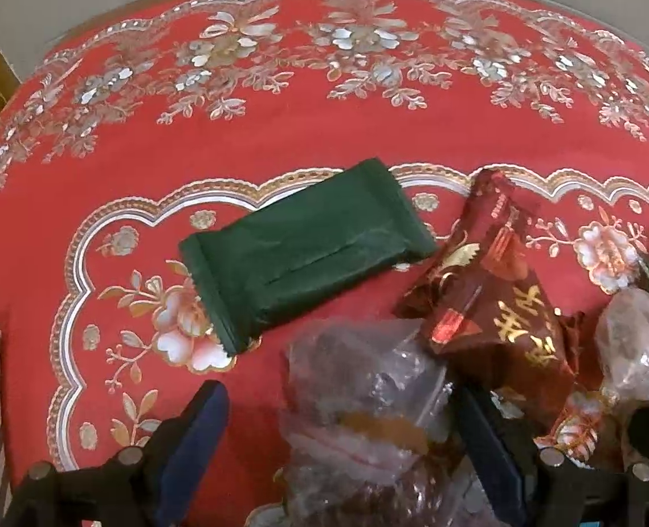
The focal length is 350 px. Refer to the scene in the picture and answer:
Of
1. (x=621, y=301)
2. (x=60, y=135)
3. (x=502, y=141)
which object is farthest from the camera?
(x=60, y=135)

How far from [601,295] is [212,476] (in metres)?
0.191

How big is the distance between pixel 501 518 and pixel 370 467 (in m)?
0.037

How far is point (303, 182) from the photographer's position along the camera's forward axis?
6.26 inches

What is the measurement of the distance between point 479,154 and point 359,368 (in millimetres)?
137

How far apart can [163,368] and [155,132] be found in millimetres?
138

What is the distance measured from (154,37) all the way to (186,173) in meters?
0.203

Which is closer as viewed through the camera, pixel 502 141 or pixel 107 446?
pixel 107 446

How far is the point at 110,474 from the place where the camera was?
6.0 cm

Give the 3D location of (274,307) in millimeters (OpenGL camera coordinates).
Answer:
(-18, -16, -126)

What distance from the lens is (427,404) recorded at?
8.9 cm

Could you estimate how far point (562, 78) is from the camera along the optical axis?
8.21 inches

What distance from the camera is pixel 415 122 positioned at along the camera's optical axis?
177mm

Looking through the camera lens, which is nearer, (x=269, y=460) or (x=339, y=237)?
(x=269, y=460)

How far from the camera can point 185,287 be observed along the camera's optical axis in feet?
0.455

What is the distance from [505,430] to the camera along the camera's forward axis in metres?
0.076

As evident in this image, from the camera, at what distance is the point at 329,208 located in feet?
0.469

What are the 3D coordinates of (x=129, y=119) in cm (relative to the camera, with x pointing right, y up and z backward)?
(-12.8, 9.7, -19.1)

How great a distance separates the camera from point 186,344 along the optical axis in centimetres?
12.8

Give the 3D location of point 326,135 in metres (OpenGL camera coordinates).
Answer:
(0.000, 0.066, -0.173)

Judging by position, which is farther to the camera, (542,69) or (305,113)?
(542,69)

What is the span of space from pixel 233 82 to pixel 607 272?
24.3cm

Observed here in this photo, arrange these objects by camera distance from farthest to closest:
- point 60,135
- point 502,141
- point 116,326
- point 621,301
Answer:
point 60,135 → point 502,141 → point 116,326 → point 621,301
